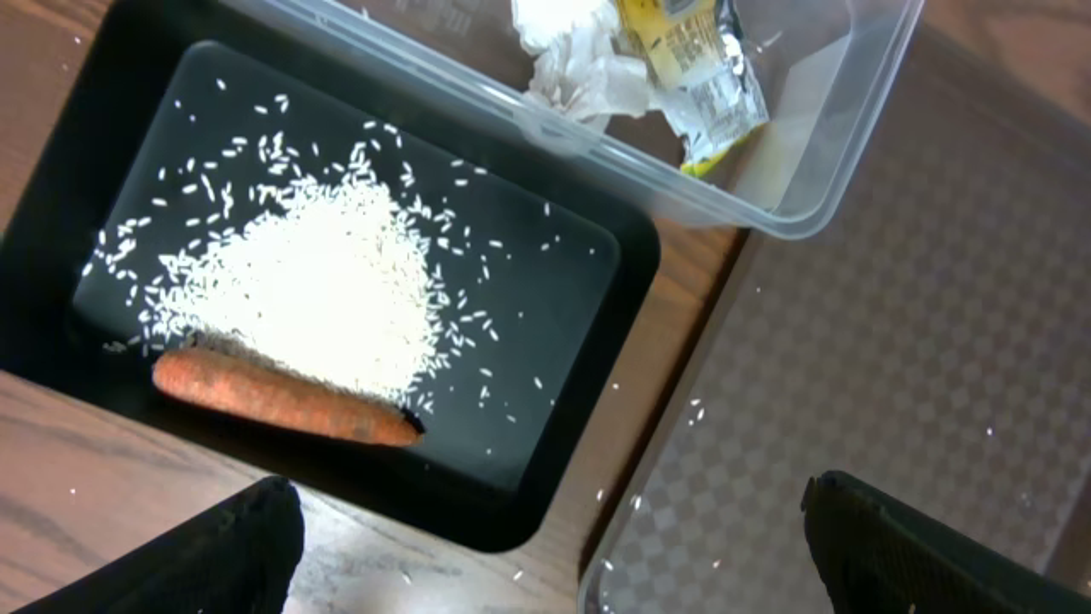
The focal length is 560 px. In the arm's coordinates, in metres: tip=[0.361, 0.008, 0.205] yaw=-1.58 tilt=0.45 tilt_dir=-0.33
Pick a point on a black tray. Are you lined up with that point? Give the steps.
Black tray: at (471, 493)
Going straight down, the gripper lands at: (488, 358)
Gap right in the image ≈ -0.009 m
Gap up in the image ≈ -0.074 m
Image right, in the arm's axes = (cos(yaw), sin(yaw)) = (cos(-1.58), sin(-1.58)) = (-0.009, -1.000)
Image up, in the arm's axes = (-sin(yaw), cos(yaw)) = (1.000, -0.009)
Move = gap right · image right + gap up · image up = -0.009 · (-0.009, -1.000) + (-0.074) · (1.000, -0.009) = (-0.074, 0.010) m
Goal = tip + move = (0.361, 0.008) + (-0.074, 0.010) = (0.287, 0.018) m
Length of the move = √((-0.074)² + 0.010²) = 0.075 m
Lined up (within 0.02 m)? 0.075 ≥ 0.02, so no
